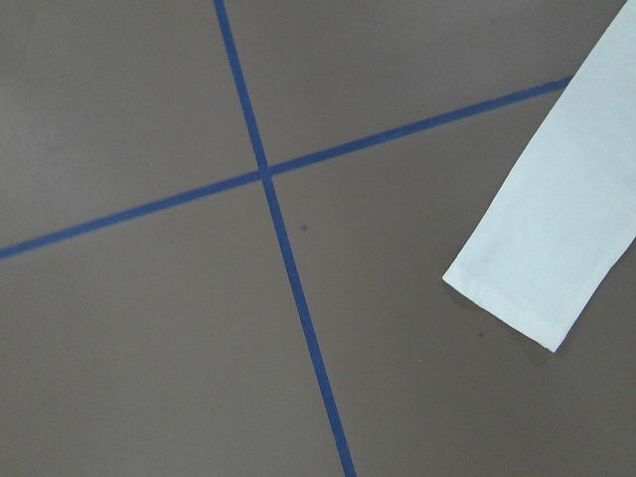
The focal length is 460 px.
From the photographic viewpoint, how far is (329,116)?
1.505 feet

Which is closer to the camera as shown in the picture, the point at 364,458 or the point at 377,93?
the point at 364,458

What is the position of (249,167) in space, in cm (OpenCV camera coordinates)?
(-6.8, -7.3, 45.7)

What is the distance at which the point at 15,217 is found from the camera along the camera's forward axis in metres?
0.463

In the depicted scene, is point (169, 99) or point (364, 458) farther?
point (169, 99)

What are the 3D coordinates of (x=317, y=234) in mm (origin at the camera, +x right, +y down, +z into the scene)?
(-1, -7, 447)

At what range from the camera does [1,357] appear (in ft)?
1.471

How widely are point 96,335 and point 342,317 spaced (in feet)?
0.779

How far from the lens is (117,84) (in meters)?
0.473

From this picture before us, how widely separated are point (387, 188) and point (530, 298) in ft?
0.551

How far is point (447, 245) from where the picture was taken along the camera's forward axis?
43.9 cm

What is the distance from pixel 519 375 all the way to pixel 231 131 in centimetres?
35.9

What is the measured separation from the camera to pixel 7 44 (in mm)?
484

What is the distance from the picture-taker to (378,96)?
45.8cm

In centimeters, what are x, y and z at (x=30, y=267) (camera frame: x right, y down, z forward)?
(-28.5, 2.6, 45.7)

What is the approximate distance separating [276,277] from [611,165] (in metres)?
0.337

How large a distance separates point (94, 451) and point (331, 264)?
0.932ft

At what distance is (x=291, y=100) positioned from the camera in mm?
462

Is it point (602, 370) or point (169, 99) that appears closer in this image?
point (602, 370)

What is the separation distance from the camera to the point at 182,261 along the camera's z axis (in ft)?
1.476

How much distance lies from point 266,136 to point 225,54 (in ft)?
0.320
